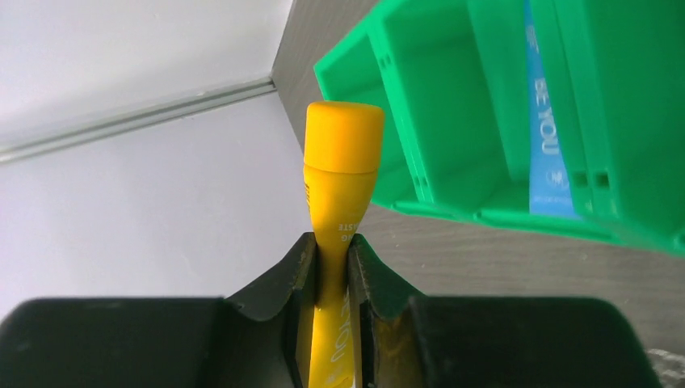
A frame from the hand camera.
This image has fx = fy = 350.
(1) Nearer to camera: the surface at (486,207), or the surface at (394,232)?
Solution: the surface at (486,207)
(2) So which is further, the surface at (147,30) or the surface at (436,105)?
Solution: the surface at (147,30)
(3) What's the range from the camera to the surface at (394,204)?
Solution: 37.4 centimeters
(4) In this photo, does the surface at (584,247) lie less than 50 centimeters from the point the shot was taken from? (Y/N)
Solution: Y
